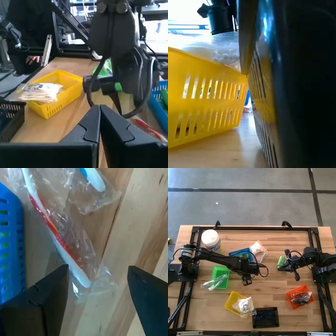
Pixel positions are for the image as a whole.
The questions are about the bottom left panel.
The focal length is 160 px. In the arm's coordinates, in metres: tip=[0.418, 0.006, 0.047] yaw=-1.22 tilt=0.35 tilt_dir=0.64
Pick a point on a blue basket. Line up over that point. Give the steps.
Blue basket: at (4, 230)
Spot straight below the gripper: (99, 269)
Error right in the picture ≈ -0.058 m
Error up in the picture ≈ 0.030 m
Picture right, in the arm's axes = (cos(yaw), sin(yaw)) = (cos(-1.22), sin(-1.22)) = (0.344, -0.939)
Picture up, in the arm's axes = (-sin(yaw), cos(yaw)) = (0.939, 0.344)
Move = error right × picture right + error up × picture up = -0.058 × (0.344, -0.939) + 0.030 × (0.939, 0.344) = (0.008, 0.065) m
New position = tip + move = (0.418, 0.006) + (0.008, 0.065) = (0.426, 0.071) m
Distance to move = √(0.008² + 0.065²) = 0.065 m
Lined up before the move (within 0.02 m)? 0.065 ≥ 0.02, so no
